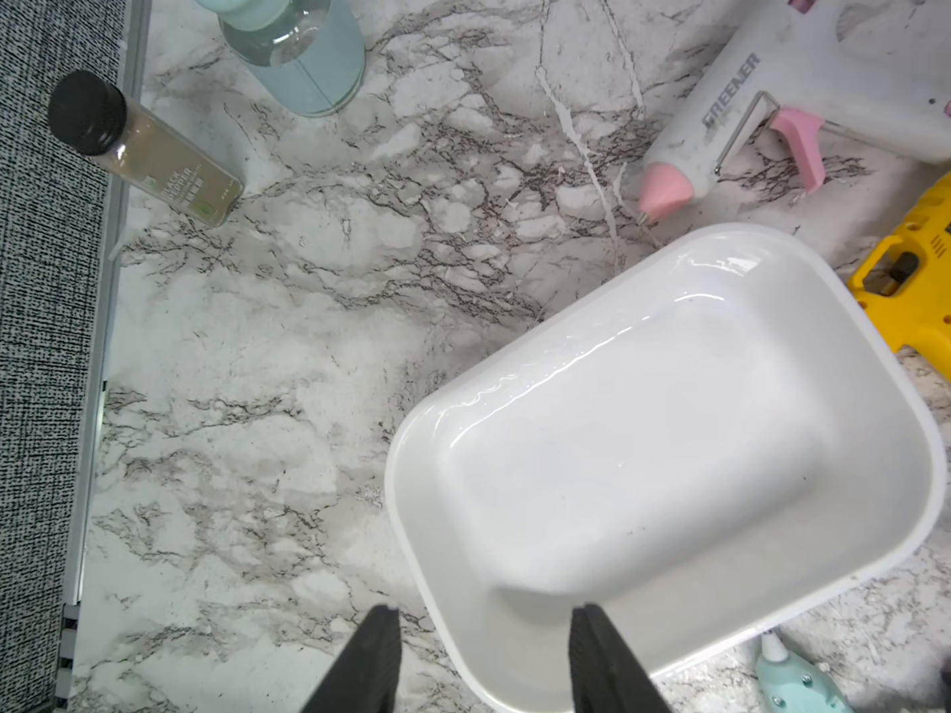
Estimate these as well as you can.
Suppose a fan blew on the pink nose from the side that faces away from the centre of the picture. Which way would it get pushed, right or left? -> Left.
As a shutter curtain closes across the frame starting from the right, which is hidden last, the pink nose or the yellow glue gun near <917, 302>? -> The pink nose.
